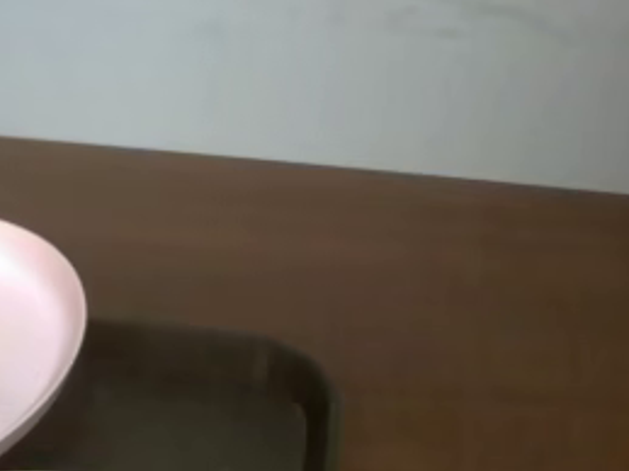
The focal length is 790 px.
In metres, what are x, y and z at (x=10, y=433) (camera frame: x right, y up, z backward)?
(-0.117, -0.076, -0.304)

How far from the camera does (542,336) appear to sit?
0.44 m

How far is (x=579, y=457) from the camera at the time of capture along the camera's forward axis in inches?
14.07

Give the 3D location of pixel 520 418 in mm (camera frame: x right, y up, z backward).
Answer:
(101, -89, -378)

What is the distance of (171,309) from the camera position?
437 mm

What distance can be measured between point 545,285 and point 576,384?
0.10 metres

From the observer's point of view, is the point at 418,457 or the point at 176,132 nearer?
the point at 418,457

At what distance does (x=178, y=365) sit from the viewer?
38.3cm

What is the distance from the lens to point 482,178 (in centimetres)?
63.4

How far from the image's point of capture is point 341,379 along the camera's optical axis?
0.40m

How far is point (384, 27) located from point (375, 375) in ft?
0.94

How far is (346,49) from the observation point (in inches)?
23.13

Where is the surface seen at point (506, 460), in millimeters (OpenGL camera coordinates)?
(87, -102, -352)

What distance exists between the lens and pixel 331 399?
0.38 meters

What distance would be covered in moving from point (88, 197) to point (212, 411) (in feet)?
0.79

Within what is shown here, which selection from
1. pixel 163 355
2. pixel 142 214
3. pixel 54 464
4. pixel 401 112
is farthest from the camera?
pixel 401 112

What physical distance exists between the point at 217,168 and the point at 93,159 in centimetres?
9.3

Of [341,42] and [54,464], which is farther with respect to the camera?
[341,42]

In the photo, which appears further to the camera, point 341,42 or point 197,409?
point 341,42

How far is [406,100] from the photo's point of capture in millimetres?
605

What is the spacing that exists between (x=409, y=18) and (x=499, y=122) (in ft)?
0.36

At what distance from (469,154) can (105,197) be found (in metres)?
0.28

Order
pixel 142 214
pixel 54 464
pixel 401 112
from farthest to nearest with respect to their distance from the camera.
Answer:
pixel 401 112, pixel 142 214, pixel 54 464
